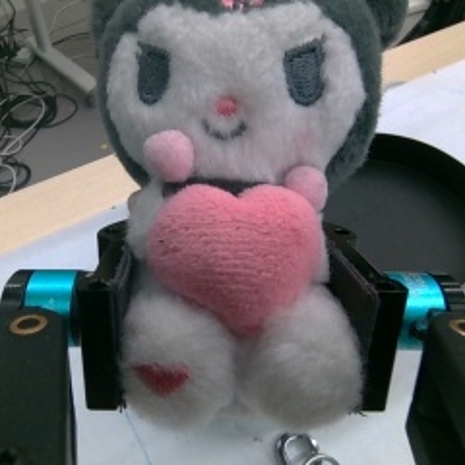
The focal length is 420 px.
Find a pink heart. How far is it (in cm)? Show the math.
Location: (235, 247)
Opposite edges: (195, 304), (275, 187)
Span in pixels = sqrt((275 - 195)**2 + (304 - 187)**2) = 142 px
Physical span ~ 2.5 cm
Distance from the camera = focal length * physical span / span in pixels = 420 * 2.5 / 142 = 7.4 cm
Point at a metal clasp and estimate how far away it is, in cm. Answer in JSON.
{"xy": [303, 442], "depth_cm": 24.2}
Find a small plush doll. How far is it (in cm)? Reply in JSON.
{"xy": [241, 82], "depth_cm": 7.9}
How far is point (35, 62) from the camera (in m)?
1.72
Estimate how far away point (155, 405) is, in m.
0.08
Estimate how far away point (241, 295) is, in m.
0.07
